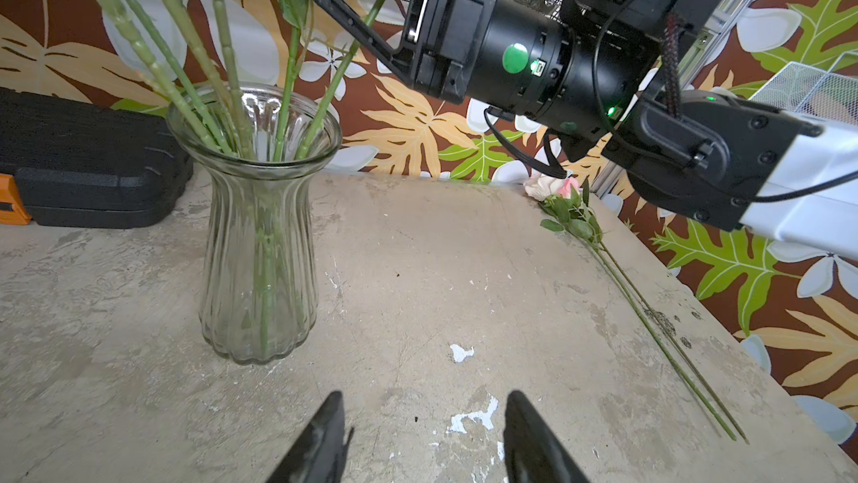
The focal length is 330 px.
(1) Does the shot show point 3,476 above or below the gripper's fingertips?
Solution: In the shot, point 3,476 is below the gripper's fingertips.
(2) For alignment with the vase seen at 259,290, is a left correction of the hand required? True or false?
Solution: true
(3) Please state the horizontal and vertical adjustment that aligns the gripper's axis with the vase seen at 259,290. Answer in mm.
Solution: Move the gripper 128 millimeters left and 69 millimeters down.
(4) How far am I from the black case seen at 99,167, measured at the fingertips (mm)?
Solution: Approximately 410 millimeters.
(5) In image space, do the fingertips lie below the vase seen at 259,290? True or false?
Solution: True.
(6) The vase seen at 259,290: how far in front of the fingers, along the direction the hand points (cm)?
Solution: About 14.3 centimeters along the axis.
